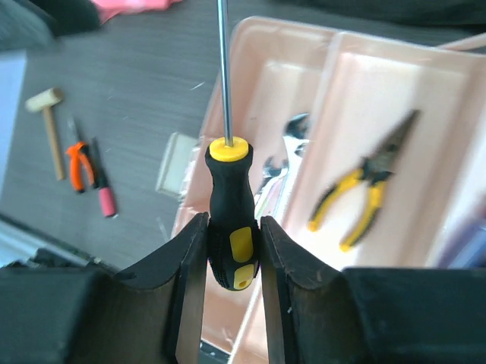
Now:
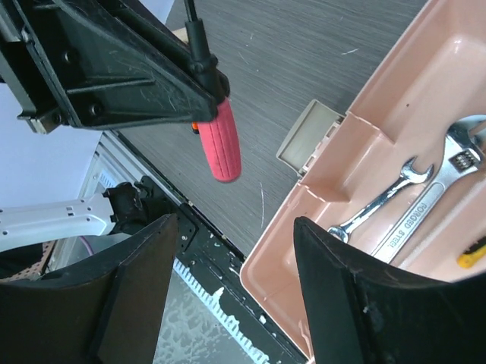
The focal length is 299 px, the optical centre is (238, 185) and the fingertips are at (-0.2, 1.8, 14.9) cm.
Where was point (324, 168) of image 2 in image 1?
[201, 187]
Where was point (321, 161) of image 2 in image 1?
[195, 182]
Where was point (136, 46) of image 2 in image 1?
out of view
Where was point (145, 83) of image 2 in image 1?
out of view
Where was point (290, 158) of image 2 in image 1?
[170, 188]
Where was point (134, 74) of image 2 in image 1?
out of view
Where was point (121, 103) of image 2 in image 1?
out of view
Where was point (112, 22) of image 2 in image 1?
out of view
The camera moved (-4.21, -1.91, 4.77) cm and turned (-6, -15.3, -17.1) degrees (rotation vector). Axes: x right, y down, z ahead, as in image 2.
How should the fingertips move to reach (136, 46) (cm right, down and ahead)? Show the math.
Same point in image 1: out of view, so can't triangulate
Depth by eye ≈ 14.3 cm
Right of the camera = (x − centre x) × depth / focal length = (136 − 238) × 14.3 / 299 = -4.9 cm
Down from the camera = (y − centre y) × depth / focal length = (46 − 185) × 14.3 / 299 = -6.6 cm
Offset = (right, down, depth) − fingertips = (-4.9, -6.6, 14.3) − (-0.2, 1.8, 14.9) = (-4.7, -8.4, -0.6) cm
Is that point where the fingertips would close? no
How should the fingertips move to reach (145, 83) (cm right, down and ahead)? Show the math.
Same point in image 1: out of view, so can't triangulate
Depth by eye ≈ 15.8 cm
Right of the camera = (x − centre x) × depth / focal length = (145 − 238) × 15.8 / 299 = -4.9 cm
Down from the camera = (y − centre y) × depth / focal length = (83 − 185) × 15.8 / 299 = -5.4 cm
Offset = (right, down, depth) − fingertips = (-4.9, -5.4, 15.8) − (-0.2, 1.8, 14.9) = (-4.7, -7.2, 0.9) cm
Is that point where the fingertips would close? no
